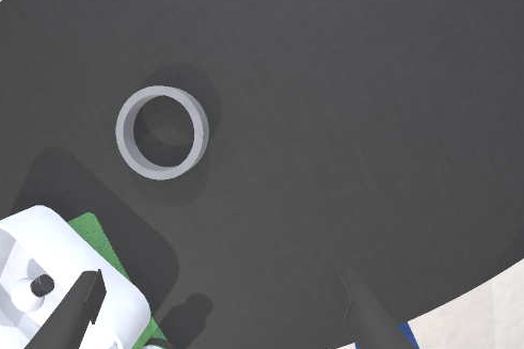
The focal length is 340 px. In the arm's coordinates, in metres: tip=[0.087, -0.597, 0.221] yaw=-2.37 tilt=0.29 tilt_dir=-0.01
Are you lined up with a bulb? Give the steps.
Bulb: at (31, 292)
Spot straight below the gripper: (265, 166)
Gap right in the picture: about -0.295 m
Gap up in the picture: about -0.176 m
Picture right, in the arm's axes = (cos(yaw), sin(yaw)) = (cos(-2.37), sin(-2.37)) = (-0.717, -0.697)
Picture up, in the arm's axes = (-sin(yaw), cos(yaw)) = (0.697, -0.717)
Move = gap right * picture right + gap up * picture up = -0.295 * (-0.717, -0.697) + (-0.176) * (0.697, -0.717) = (0.089, 0.332) m
New position = tip + move = (0.087, -0.597) + (0.089, 0.332) = (0.176, -0.265) m
Distance to move = sqrt(0.089^2 + 0.332^2) = 0.344 m
Lined up (within 0.02 m)? 0.344 >= 0.02, so no
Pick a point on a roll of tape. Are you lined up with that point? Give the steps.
Roll of tape: at (129, 139)
Spot straight below the gripper: (265, 166)
Gap right in the picture: about -0.140 m
Gap up in the picture: about 0.026 m
Picture right, in the arm's axes = (cos(yaw), sin(yaw)) = (cos(-2.37), sin(-2.37)) = (-0.717, -0.697)
Picture up, in the arm's axes = (-sin(yaw), cos(yaw)) = (0.697, -0.717)
Move = gap right * picture right + gap up * picture up = -0.140 * (-0.717, -0.697) + 0.026 * (0.697, -0.717) = (0.119, 0.079) m
New position = tip + move = (0.087, -0.597) + (0.119, 0.079) = (0.206, -0.518) m
Distance to move = sqrt(0.119^2 + 0.079^2) = 0.143 m
Lined up (within 0.02 m)? 0.143 >= 0.02, so no
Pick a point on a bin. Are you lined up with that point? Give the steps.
Bin: at (64, 266)
Spot straight below the gripper: (265, 166)
Gap right in the picture: about -0.210 m
Gap up in the picture: about -0.110 m
Picture right, in the arm's axes = (cos(yaw), sin(yaw)) = (cos(-2.37), sin(-2.37)) = (-0.717, -0.697)
Picture up, in the arm's axes = (-sin(yaw), cos(yaw)) = (0.697, -0.717)
Move = gap right * picture right + gap up * picture up = -0.210 * (-0.717, -0.697) + (-0.110) * (0.697, -0.717) = (0.074, 0.225) m
New position = tip + move = (0.087, -0.597) + (0.074, 0.225) = (0.161, -0.372) m
Distance to move = sqrt(0.074^2 + 0.225^2) = 0.237 m
Lined up (within 0.02 m)? 0.237 >= 0.02, so no
